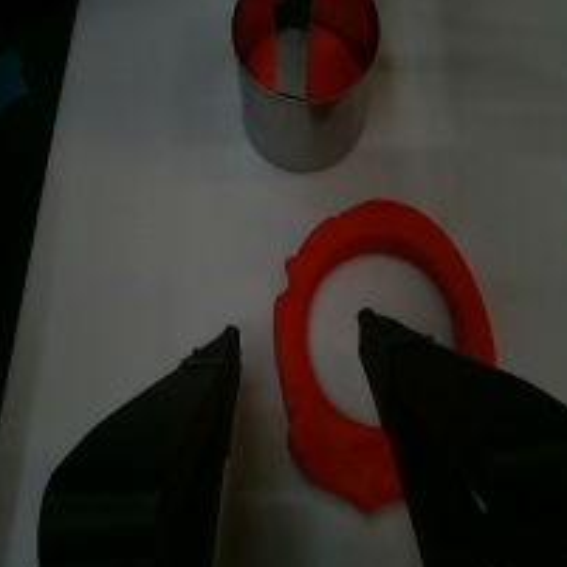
Of pixel column 283, row 401 and pixel column 212, row 52, the more distant from the viewpoint is pixel column 212, row 52.
The camera sees pixel column 441, row 7 at a depth of 20.4 cm.
The actual distance between pixel column 359, row 396 and pixel column 283, row 401 is close to 2.6 cm.
The z-distance from the camera to pixel column 314, row 325 is 16.1 cm.
The scene depth at pixel column 469, row 244 is 16.8 cm.
Measured from the camera, pixel column 133, row 12 sits behind pixel column 359, row 396 by 5.5 cm.
